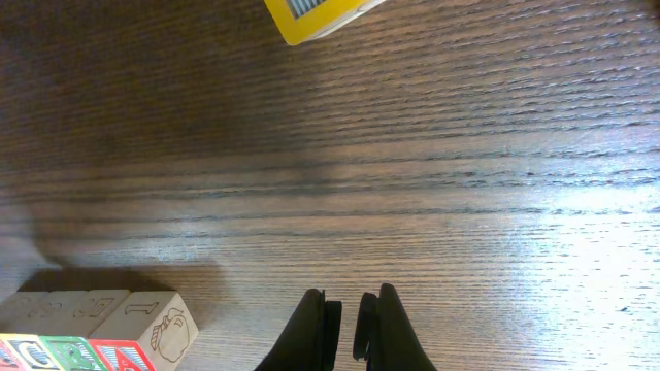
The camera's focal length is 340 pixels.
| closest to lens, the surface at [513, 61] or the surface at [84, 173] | The surface at [513, 61]. |
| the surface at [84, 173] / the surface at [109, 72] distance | 52 mm. |
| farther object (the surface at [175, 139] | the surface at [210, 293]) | The surface at [210, 293]. |
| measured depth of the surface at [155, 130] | 129 mm. |
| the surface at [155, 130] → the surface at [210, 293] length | 83 mm. |
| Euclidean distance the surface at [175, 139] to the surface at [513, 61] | 118 mm. |
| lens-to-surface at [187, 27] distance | 109 mm. |
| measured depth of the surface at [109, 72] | 123 mm. |
